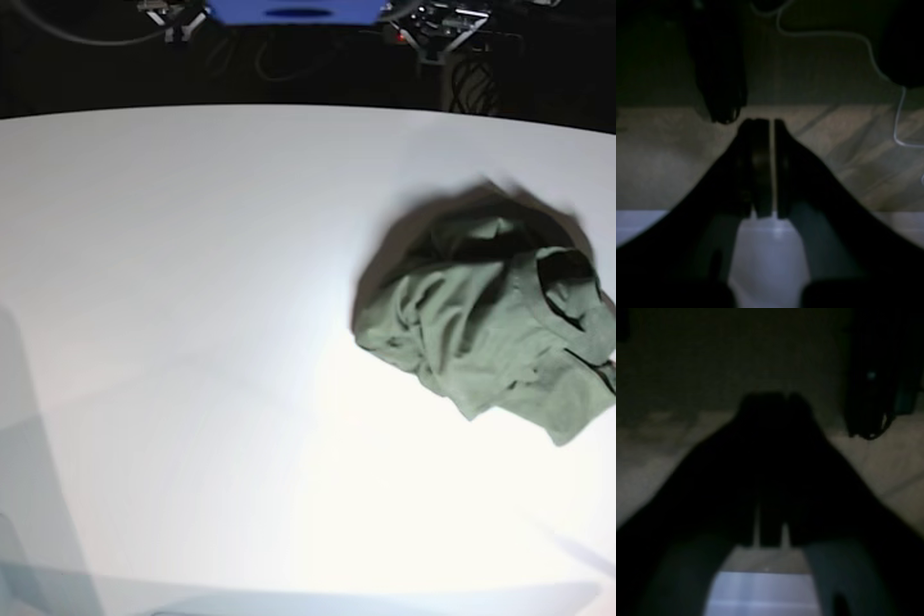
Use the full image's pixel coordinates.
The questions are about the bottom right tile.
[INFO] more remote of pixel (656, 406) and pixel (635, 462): Pixel (635, 462).
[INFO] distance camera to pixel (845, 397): 69.9 centimeters.
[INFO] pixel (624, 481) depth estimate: 91.3 centimeters.
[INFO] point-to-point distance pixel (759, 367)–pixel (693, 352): 12.5 centimeters.
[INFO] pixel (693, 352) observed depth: 66.9 centimeters.
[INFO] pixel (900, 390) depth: 64.6 centimeters.
